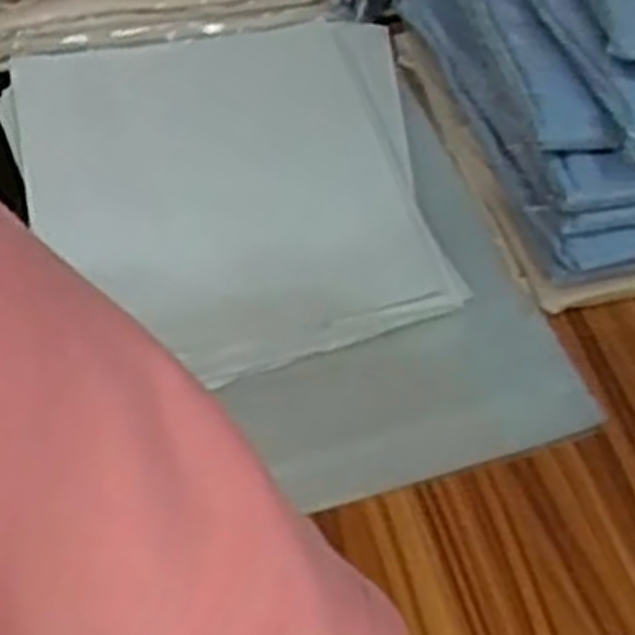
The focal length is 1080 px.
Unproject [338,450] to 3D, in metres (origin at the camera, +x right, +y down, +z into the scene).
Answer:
(0.011, 0.067, 0.538)

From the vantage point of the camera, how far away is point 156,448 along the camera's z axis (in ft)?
0.783

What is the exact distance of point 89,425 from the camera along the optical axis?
0.226 m

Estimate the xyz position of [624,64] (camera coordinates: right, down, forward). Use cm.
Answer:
(14.2, -11.7, 49.0)

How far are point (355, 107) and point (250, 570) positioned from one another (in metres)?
0.505

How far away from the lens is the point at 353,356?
1.872ft

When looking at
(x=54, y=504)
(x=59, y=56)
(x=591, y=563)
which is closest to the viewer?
(x=54, y=504)

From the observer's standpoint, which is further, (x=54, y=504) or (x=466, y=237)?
(x=466, y=237)

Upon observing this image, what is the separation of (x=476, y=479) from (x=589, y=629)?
8.8 centimetres

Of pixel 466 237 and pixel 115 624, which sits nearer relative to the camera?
pixel 115 624

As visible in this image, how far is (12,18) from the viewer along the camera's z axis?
70.2 centimetres

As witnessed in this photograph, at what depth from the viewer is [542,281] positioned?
578 millimetres

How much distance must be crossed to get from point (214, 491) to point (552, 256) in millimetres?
360

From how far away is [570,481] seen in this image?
0.522 meters

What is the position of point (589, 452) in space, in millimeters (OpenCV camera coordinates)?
(138, 68, 534)

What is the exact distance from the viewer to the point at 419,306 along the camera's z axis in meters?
0.576

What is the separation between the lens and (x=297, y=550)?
0.260 metres

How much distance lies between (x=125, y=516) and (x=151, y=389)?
2.8 cm

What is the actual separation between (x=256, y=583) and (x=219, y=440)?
0.034m

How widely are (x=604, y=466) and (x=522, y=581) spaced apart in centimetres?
8.0

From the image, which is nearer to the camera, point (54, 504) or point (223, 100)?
point (54, 504)

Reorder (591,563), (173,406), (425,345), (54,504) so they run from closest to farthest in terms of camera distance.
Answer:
1. (54,504)
2. (173,406)
3. (591,563)
4. (425,345)

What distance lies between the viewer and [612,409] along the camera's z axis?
0.554m
